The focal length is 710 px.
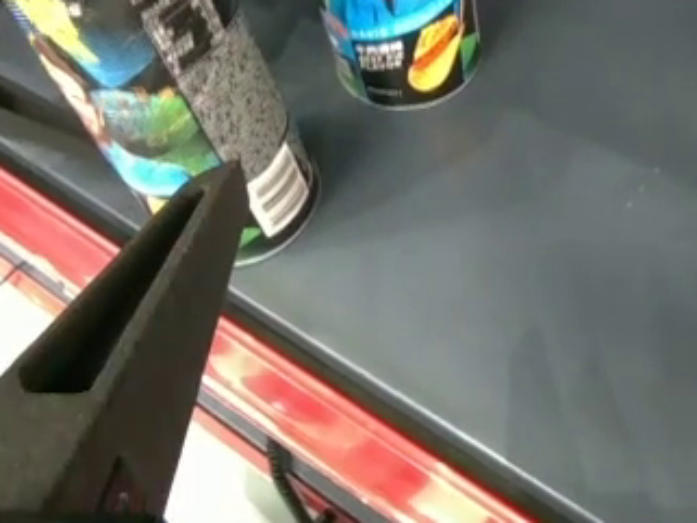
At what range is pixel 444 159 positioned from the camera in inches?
10.64

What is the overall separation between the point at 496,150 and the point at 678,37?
9.9cm

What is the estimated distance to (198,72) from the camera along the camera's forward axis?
197 millimetres

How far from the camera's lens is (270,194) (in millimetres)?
246

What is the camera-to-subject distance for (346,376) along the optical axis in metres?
0.24

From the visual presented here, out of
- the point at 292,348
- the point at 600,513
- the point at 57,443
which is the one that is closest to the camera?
the point at 57,443

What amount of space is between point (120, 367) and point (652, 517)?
0.550 ft

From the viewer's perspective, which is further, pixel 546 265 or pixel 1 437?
pixel 546 265

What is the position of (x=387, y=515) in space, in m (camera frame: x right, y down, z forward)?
(0.013, 0.077, 0.222)

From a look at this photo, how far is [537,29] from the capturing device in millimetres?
297

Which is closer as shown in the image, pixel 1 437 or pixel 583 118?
pixel 1 437

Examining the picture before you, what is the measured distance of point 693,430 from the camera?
20.2 cm

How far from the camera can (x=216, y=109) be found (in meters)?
0.21

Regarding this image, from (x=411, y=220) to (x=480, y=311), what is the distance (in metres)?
0.04

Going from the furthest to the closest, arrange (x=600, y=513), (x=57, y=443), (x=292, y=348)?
(x=292, y=348) → (x=600, y=513) → (x=57, y=443)

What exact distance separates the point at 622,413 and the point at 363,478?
0.268ft

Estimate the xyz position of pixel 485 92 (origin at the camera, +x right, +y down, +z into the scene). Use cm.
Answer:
(5.6, -7.0, 28.4)

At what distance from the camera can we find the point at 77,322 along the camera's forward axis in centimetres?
8.9

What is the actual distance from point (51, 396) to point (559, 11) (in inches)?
11.07

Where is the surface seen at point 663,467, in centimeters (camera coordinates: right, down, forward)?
(9.1, 6.0, 19.9)

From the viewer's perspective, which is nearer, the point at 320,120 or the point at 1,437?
the point at 1,437

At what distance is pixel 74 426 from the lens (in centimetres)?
7.4
